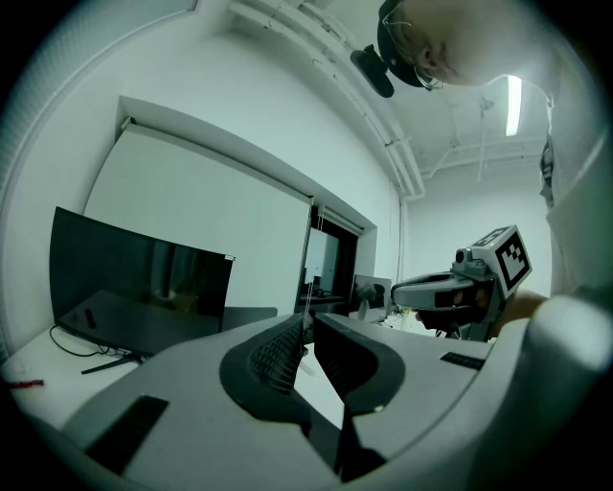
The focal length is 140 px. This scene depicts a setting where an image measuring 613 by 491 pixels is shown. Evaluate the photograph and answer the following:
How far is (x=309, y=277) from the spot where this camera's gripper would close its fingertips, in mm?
1229

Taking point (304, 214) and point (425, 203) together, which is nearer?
point (304, 214)

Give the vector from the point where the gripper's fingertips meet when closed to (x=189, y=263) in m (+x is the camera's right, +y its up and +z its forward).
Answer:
(-0.329, 0.003, 0.223)

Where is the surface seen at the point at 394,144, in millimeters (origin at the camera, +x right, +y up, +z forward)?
(1149, 1320, 1502)

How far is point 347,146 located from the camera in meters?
1.325

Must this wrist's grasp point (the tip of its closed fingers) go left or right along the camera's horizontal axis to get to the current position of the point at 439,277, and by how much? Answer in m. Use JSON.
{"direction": "right", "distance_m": 0.205}

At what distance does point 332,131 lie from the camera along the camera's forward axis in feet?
3.855

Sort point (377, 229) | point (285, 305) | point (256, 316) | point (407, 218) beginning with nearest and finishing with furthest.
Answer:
1. point (256, 316)
2. point (285, 305)
3. point (377, 229)
4. point (407, 218)

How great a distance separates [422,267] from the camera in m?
2.243

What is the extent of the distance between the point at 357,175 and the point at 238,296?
5.024 ft

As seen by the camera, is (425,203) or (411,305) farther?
(425,203)

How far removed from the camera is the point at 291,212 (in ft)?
3.380

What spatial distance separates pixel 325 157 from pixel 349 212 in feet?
1.875

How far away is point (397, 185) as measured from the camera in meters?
2.438

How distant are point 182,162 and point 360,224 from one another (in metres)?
1.707

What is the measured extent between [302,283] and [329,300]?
1.392ft

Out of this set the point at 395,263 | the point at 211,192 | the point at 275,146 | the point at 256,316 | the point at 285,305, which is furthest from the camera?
the point at 395,263

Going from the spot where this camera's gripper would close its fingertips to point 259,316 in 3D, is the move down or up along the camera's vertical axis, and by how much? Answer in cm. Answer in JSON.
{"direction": "down", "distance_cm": 27.5}

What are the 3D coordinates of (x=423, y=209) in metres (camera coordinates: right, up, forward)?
(2.353, 0.712, 2.398)

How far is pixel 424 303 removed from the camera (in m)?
0.146

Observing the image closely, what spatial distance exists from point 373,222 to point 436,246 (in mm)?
1726

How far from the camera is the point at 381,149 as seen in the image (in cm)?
169.1

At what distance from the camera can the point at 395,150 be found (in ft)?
5.266

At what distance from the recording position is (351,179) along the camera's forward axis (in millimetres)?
1304

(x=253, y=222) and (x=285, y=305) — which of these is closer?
(x=253, y=222)

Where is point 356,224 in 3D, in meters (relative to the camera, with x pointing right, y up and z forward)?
(0.604, 0.241, 1.675)

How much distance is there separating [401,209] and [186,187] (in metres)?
3.205
